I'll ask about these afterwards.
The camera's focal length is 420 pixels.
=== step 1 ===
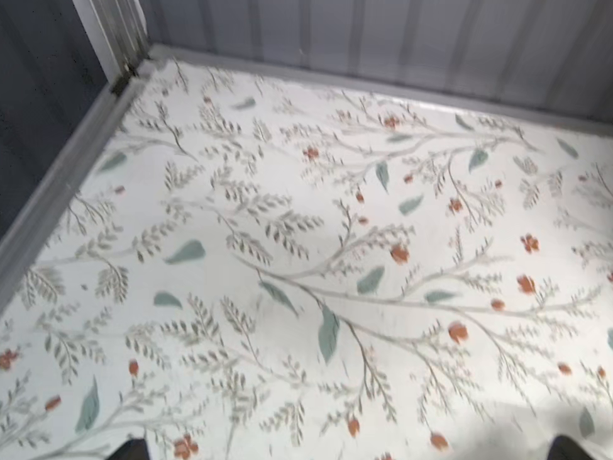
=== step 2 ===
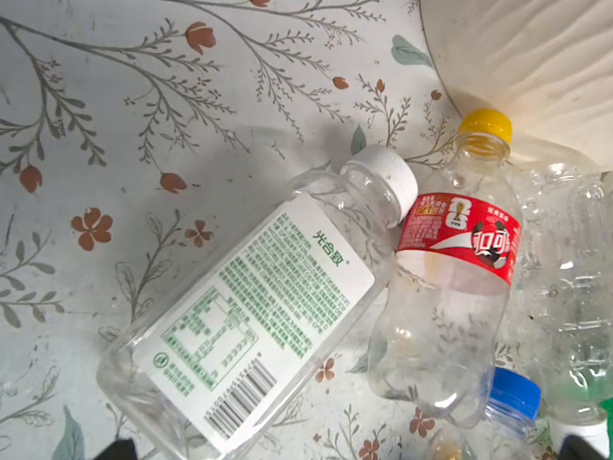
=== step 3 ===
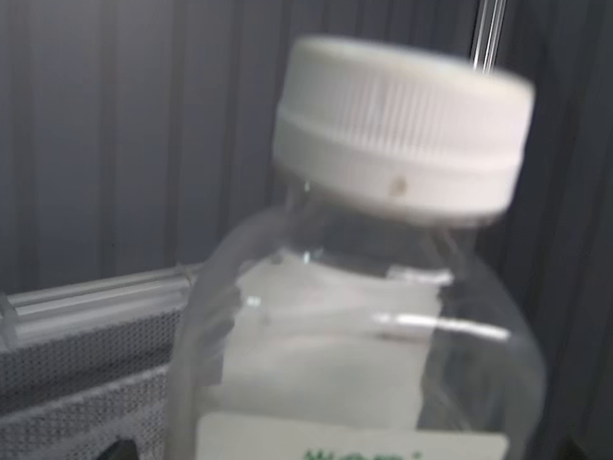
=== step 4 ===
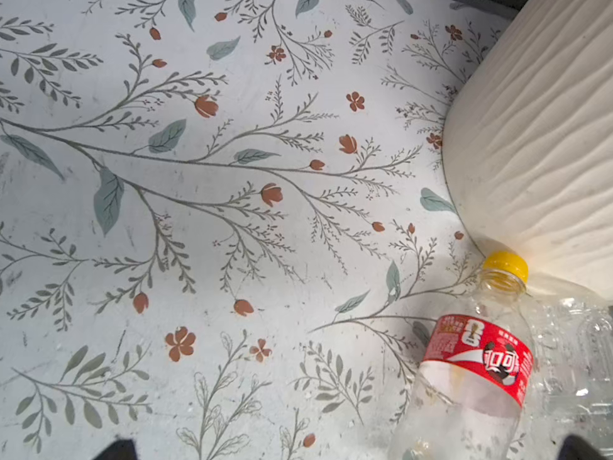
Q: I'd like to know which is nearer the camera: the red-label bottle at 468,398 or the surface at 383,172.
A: The red-label bottle at 468,398.
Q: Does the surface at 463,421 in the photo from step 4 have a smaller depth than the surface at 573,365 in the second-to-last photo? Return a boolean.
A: True
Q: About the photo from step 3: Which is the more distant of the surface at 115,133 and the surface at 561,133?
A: The surface at 561,133.
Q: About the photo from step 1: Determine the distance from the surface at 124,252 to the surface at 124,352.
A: 78 millimeters.
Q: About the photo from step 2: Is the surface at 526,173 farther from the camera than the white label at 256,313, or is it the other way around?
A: The surface at 526,173.
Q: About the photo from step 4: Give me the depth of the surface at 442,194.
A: 333 millimeters.
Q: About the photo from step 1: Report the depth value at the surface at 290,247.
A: 354 millimeters.
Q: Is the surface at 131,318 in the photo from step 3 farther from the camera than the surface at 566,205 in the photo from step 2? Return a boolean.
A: True
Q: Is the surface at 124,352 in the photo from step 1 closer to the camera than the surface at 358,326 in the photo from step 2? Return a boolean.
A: False
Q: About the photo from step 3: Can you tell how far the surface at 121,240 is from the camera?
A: 397 millimeters.
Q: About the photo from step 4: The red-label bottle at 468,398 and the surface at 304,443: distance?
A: 97 millimeters.
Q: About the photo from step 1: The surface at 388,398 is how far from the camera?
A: 291 millimeters.
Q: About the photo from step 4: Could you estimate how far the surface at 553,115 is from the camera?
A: 226 millimeters.
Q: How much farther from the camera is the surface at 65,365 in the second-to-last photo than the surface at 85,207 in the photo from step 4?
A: 108 millimeters.
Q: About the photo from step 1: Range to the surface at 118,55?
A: 510 millimeters.
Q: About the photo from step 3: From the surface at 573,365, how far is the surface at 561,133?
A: 352 millimeters.
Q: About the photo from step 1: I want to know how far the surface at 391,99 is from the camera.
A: 447 millimeters.
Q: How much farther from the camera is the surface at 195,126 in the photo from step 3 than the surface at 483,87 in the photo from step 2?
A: 167 millimeters.
